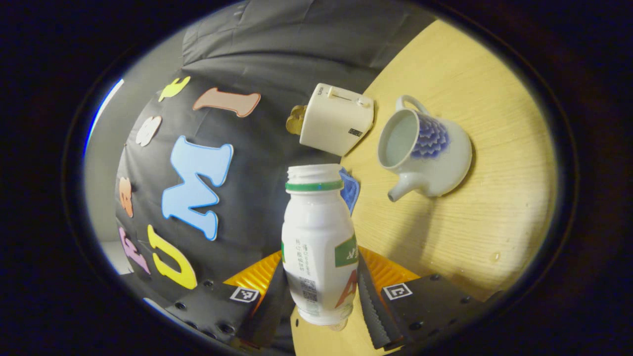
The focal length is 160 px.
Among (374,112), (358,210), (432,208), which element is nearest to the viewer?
(432,208)

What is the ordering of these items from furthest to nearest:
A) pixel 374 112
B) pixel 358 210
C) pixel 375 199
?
1. pixel 374 112
2. pixel 358 210
3. pixel 375 199

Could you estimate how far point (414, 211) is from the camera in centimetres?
17.0

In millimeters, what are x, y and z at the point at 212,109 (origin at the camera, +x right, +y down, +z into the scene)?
(-460, -352, 506)

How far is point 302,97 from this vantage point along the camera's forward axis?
0.620 m

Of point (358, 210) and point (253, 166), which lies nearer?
point (358, 210)

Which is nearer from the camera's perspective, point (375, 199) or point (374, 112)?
point (375, 199)

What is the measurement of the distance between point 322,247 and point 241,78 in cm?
86.7

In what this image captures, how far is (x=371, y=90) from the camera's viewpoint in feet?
1.600

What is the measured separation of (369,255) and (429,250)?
69 millimetres

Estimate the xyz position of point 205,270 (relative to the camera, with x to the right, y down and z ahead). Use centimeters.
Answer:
(-45.6, 40.7, 41.1)

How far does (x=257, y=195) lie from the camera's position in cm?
51.7

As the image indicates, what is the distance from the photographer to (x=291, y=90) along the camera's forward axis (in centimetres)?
61.1

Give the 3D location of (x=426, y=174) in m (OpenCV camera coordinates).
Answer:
(0.085, -0.006, 0.107)

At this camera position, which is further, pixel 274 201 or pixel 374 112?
pixel 274 201

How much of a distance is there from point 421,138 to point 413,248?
0.133 metres

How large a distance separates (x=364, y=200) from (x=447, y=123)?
0.798ft

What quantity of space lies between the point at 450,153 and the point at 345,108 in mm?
318

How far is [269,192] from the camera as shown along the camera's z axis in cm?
52.9

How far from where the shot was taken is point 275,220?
523mm

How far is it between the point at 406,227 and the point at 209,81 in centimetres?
100.8

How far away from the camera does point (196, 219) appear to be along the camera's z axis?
43.9 cm

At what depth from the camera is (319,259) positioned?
3.49 inches
